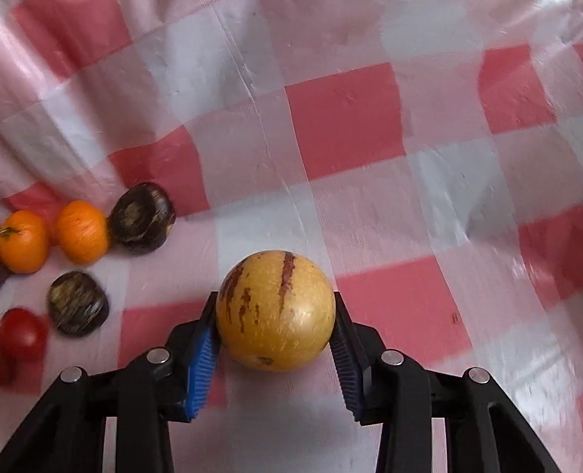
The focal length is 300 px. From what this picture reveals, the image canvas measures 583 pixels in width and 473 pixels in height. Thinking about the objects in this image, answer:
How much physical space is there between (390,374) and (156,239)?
0.440 feet

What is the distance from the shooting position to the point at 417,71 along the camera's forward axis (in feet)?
0.412

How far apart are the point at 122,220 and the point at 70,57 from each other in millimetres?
96

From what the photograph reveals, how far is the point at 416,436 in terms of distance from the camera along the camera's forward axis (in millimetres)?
50

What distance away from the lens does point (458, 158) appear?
144 millimetres

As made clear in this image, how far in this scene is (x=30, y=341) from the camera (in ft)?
0.349

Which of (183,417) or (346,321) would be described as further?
(346,321)

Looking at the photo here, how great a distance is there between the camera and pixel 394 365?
74 millimetres

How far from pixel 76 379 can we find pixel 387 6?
0.188 meters

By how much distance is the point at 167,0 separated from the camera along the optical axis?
85 millimetres

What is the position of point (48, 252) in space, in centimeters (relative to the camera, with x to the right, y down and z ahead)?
(-17.2, 1.3, 15.9)

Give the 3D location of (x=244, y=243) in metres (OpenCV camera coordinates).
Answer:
(-0.026, 0.004, 0.161)

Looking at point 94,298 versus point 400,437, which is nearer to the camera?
point 400,437

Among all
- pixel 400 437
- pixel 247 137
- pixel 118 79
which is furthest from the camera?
pixel 247 137

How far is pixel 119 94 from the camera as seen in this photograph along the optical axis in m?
0.115

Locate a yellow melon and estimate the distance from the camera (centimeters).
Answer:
(275,310), 8.9 centimeters

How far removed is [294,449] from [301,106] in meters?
0.157

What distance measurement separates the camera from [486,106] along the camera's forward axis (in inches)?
5.20
